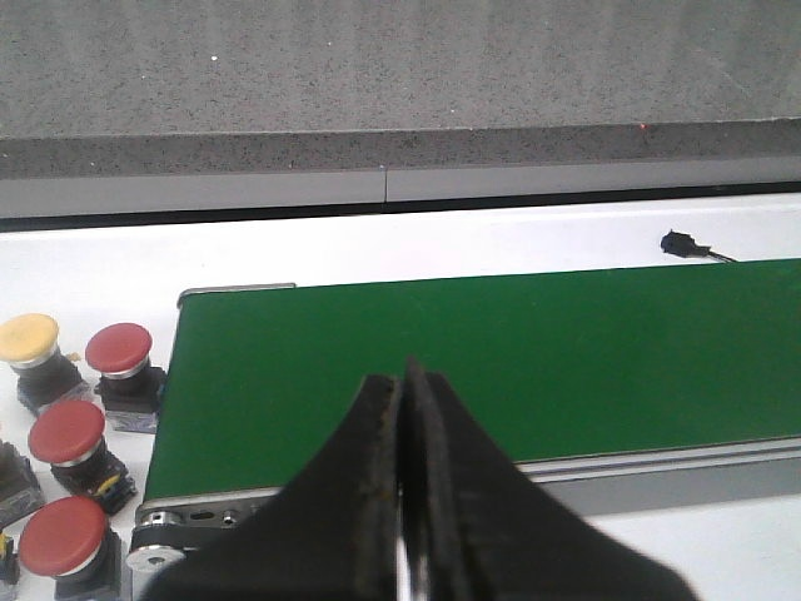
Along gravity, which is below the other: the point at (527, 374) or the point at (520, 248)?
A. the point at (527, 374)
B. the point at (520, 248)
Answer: B. the point at (520, 248)
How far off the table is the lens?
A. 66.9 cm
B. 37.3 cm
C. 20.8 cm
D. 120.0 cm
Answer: B. 37.3 cm
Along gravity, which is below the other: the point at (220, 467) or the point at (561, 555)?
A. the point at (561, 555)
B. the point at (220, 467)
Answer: B. the point at (220, 467)
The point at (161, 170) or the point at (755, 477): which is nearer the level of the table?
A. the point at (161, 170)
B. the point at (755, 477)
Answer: B. the point at (755, 477)
